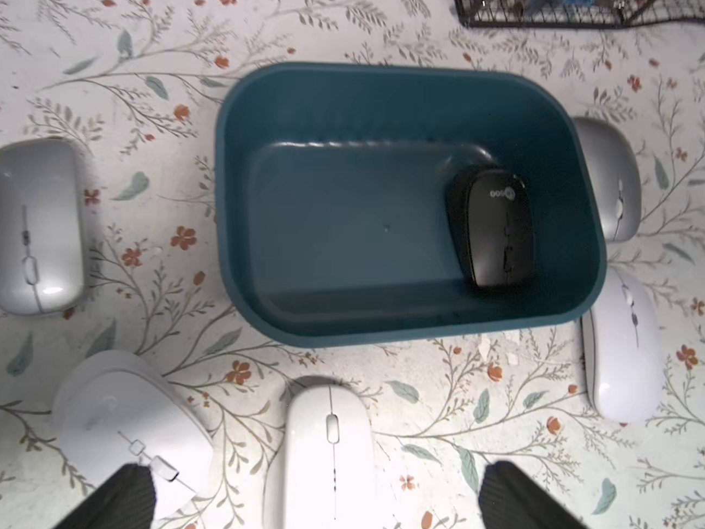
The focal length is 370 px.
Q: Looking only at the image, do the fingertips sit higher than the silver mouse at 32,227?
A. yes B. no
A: B
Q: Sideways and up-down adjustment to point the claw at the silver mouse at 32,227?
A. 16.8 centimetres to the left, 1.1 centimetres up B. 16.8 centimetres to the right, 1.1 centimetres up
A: A
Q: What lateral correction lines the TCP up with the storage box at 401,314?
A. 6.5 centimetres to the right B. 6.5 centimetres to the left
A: A
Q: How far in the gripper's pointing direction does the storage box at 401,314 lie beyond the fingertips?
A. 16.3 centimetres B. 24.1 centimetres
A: A
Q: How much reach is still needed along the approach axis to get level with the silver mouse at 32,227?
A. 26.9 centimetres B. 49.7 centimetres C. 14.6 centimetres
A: C
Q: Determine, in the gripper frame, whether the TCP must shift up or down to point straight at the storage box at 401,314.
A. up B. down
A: B
